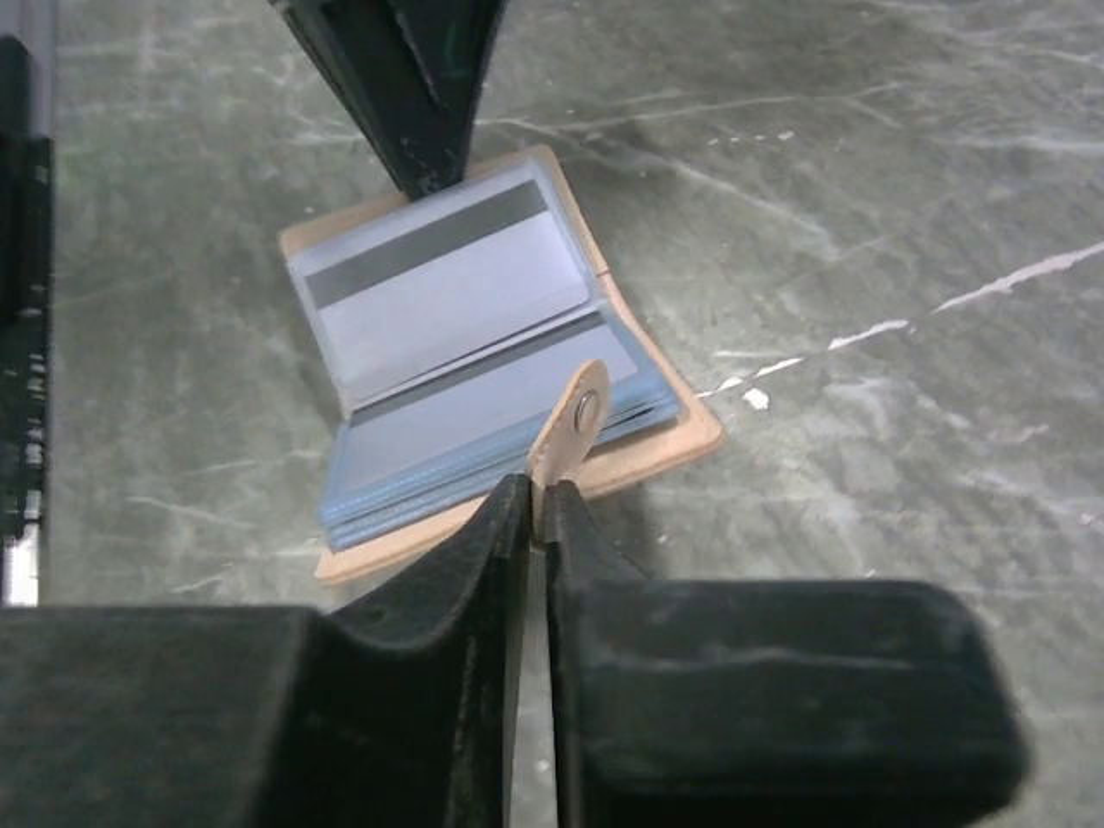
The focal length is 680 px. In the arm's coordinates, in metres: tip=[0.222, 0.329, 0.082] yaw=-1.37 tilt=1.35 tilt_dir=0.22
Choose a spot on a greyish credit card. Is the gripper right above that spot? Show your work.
Greyish credit card: pixel (445, 285)
Spot straight below the gripper: (552, 490)
Error right in the image ≈ -0.042 m
Error up in the image ≈ 0.089 m
Image right, in the arm's axes = (cos(yaw), sin(yaw)) = (cos(-1.37), sin(-1.37)) = (0.199, -0.980)
Image up, in the arm's axes = (-sin(yaw), cos(yaw)) = (0.980, 0.199)
Move = error right × image right + error up × image up = -0.042 × (0.199, -0.980) + 0.089 × (0.980, 0.199) = (0.079, 0.059) m
Target = tip + move = (0.222, 0.329) + (0.079, 0.059) = (0.301, 0.388) m
Distance to move = √(0.079² + 0.059²) = 0.099 m
Lined up (within 0.02 m)? 0.099 ≥ 0.02, so no
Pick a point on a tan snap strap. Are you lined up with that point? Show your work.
Tan snap strap: pixel (577, 423)
Spot straight below the gripper: (552, 490)
Error right in the image ≈ 0.005 m
Error up in the image ≈ 0.015 m
Image right, in the arm's axes = (cos(yaw), sin(yaw)) = (cos(-1.37), sin(-1.37)) = (0.199, -0.980)
Image up, in the arm's axes = (-sin(yaw), cos(yaw)) = (0.980, 0.199)
Move = error right × image right + error up × image up = 0.005 × (0.199, -0.980) + 0.015 × (0.980, 0.199) = (0.016, -0.002) m
Target = tip + move = (0.222, 0.329) + (0.016, -0.002) = (0.238, 0.327) m
Distance to move = √(0.016² + (-0.002)²) = 0.016 m
Lined up (within 0.02 m)? 0.016 < 0.02, so yes
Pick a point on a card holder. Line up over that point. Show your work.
Card holder: pixel (675, 440)
Spot straight below the gripper: (552, 490)
Error right in the image ≈ 0.029 m
Error up in the image ≈ 0.020 m
Image right, in the arm's axes = (cos(yaw), sin(yaw)) = (cos(-1.37), sin(-1.37)) = (0.199, -0.980)
Image up, in the arm's axes = (-sin(yaw), cos(yaw)) = (0.980, 0.199)
Move = error right × image right + error up × image up = 0.029 × (0.199, -0.980) + 0.020 × (0.980, 0.199) = (0.025, -0.024) m
Target = tip + move = (0.222, 0.329) + (0.025, -0.024) = (0.247, 0.305) m
Distance to move = √(0.025² + (-0.024)²) = 0.035 m
Lined up before the move (within 0.02 m)? 0.035 ≥ 0.02, so no
